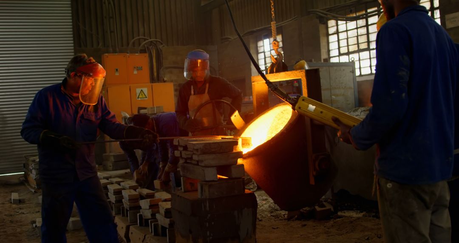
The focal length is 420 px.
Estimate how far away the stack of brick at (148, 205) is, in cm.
423.4
